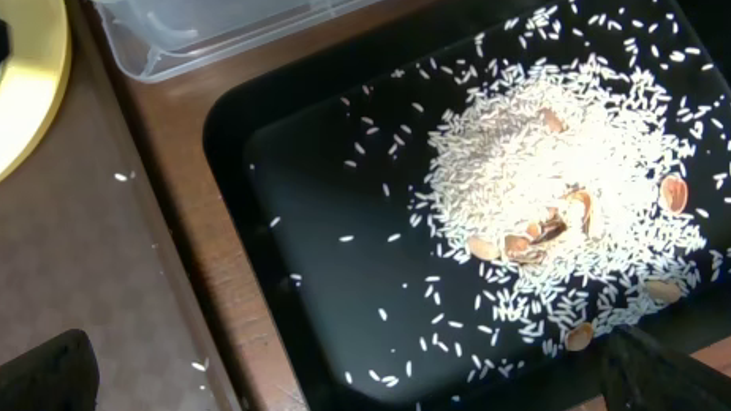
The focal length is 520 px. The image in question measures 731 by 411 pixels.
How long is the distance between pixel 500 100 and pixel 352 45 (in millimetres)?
83

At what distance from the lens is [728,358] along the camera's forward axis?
0.258 m

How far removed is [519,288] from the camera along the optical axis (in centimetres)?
25.8

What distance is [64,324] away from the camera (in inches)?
10.16

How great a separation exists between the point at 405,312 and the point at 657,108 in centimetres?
16.7

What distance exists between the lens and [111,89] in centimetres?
27.3

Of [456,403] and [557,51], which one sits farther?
[557,51]

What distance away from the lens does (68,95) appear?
0.274m

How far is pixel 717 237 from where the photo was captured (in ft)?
0.858

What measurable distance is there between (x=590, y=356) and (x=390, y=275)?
102 millimetres

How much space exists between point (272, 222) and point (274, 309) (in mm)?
45

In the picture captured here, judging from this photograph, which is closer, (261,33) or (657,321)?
(657,321)

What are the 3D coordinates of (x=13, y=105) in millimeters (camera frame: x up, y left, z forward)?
(55, 194, 269)

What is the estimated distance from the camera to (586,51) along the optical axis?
27.4cm

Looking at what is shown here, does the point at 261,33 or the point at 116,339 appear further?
the point at 261,33

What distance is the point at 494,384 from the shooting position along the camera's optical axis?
25.2 cm

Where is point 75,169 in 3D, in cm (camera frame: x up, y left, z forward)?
(1.9, 15.8, 26.9)

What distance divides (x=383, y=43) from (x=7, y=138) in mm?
210

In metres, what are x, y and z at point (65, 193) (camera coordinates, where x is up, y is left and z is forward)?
(0.006, 0.162, 0.267)

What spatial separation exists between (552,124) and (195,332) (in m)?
0.211

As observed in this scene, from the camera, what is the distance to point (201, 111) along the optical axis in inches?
10.77
